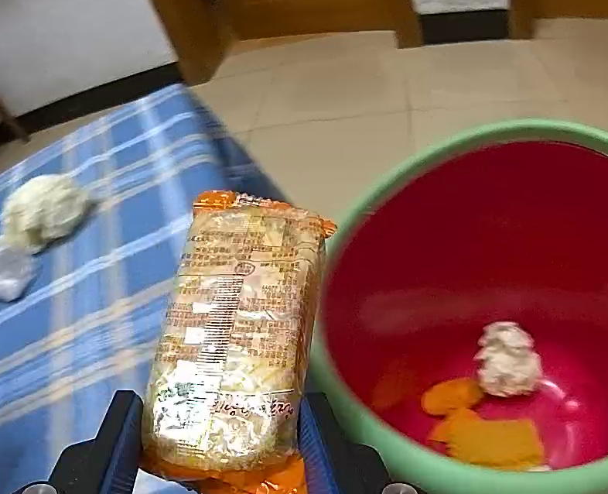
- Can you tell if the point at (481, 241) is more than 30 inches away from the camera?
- Nope.
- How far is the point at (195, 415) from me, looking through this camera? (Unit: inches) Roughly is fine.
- 4 inches.
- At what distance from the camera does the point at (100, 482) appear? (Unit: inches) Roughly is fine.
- 3 inches.
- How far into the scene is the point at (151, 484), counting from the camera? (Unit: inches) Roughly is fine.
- 6 inches.
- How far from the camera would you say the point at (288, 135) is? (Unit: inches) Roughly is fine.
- 56 inches.
